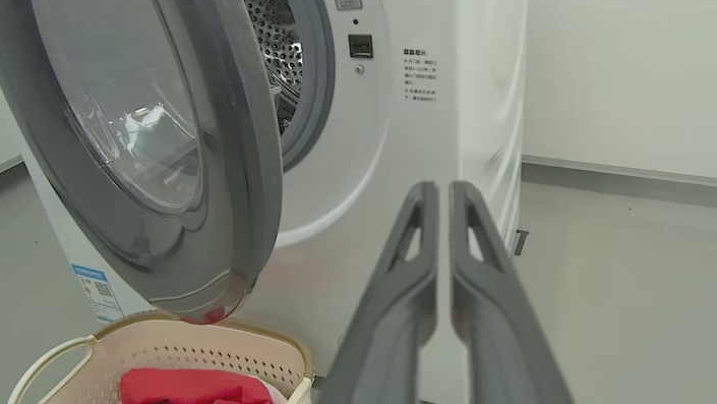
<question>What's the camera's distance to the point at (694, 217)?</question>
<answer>93.1 centimetres.</answer>
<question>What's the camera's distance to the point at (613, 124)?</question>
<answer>91.6 centimetres.</answer>
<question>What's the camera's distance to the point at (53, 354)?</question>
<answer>56.8 centimetres.</answer>
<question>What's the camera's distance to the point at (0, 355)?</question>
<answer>82.1 centimetres.</answer>
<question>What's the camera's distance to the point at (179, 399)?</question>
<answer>58.1 centimetres.</answer>
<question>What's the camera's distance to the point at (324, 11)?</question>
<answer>43.1 centimetres.</answer>
